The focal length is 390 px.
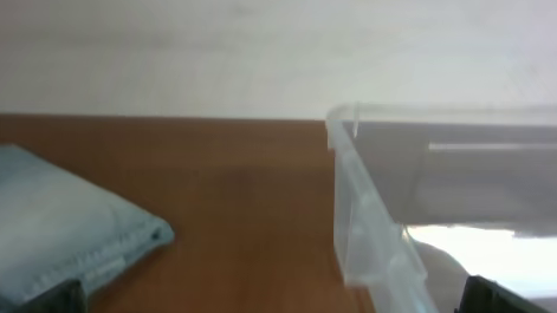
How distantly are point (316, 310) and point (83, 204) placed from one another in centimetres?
24.4

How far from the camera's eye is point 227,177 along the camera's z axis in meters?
0.487

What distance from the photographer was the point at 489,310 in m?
0.083

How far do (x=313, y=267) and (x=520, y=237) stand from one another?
0.220 meters

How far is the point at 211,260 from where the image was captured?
36.2cm

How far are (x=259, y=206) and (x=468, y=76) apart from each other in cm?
41.0

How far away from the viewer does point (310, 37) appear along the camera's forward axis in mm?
579

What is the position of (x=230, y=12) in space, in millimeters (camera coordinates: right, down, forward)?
(-71, -210, 562)

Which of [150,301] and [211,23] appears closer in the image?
[150,301]

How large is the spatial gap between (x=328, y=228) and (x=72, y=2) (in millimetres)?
483

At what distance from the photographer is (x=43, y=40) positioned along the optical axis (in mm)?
578

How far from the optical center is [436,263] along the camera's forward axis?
0.360 m

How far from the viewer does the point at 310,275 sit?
1.145 feet

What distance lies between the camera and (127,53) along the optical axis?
0.589 m

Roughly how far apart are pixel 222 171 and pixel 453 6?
409mm

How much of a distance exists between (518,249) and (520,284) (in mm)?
49

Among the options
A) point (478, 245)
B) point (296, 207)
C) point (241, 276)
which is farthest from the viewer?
point (296, 207)

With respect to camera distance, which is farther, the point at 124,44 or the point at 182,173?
the point at 124,44

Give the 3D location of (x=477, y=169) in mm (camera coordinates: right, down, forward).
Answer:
(193, 13, 372)

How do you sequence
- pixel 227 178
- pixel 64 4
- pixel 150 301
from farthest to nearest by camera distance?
pixel 64 4, pixel 227 178, pixel 150 301

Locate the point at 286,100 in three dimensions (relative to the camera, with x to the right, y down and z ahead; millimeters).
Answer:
(13, -90, 628)

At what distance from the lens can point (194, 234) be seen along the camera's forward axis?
392 millimetres

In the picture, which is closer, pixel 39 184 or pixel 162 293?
pixel 162 293
